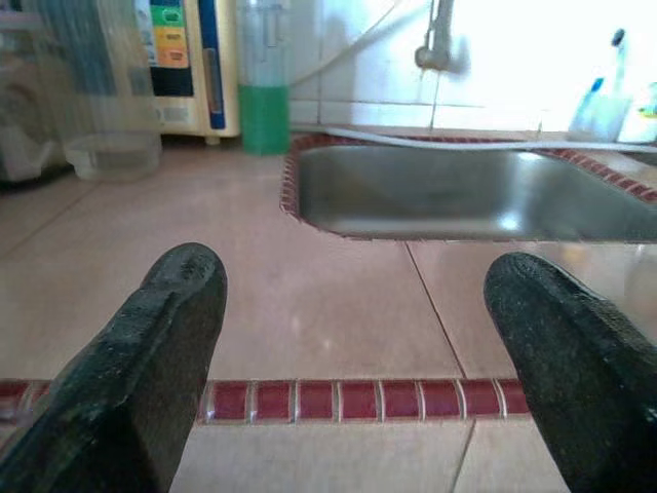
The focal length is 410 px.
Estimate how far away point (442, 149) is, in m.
0.62
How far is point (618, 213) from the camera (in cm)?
50.4
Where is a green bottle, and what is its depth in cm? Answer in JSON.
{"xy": [264, 77], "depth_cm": 46.8}
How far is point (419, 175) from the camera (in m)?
0.65
